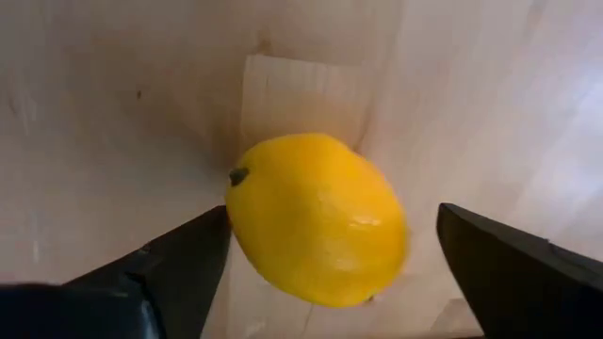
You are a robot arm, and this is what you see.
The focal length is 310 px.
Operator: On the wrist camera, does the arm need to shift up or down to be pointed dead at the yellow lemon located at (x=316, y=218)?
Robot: up
